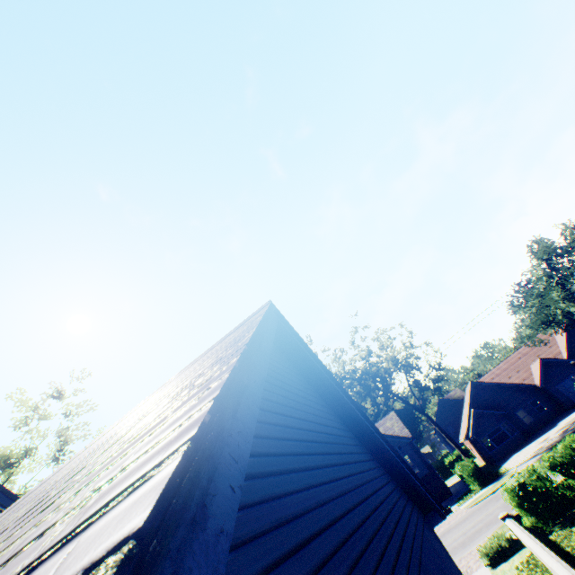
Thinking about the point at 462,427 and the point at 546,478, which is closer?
the point at 546,478

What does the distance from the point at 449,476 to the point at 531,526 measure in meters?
48.9

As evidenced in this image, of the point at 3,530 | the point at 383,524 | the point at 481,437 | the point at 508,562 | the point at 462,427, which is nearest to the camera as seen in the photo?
the point at 3,530

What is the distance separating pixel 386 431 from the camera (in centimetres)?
4131

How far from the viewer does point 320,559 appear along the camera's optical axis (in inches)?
81.4

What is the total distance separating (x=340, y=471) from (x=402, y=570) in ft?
3.75

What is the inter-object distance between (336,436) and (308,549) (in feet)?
10.2

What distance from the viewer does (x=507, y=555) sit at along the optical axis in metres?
12.4

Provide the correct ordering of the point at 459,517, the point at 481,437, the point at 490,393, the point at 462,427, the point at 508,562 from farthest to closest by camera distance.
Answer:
1. the point at 462,427
2. the point at 490,393
3. the point at 481,437
4. the point at 459,517
5. the point at 508,562

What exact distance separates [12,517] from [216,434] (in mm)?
4504

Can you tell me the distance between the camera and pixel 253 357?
2.20m

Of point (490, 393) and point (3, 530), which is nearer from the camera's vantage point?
point (3, 530)

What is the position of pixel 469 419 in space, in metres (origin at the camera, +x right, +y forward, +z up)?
(22.68, 35.84, -16.41)

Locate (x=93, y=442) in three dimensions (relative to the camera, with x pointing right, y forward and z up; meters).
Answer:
(-3.84, 5.70, -3.07)

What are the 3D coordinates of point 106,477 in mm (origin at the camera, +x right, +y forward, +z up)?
(-915, 1453, -960)

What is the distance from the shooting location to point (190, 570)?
2.50ft

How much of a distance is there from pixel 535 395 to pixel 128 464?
154 ft

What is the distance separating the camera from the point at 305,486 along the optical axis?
2.65 metres

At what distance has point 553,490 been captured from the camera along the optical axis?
13047 mm

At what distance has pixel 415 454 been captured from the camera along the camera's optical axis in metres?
35.8

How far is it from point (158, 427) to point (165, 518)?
3.73ft

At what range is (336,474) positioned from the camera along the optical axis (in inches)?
142

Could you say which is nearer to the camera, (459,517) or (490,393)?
(459,517)
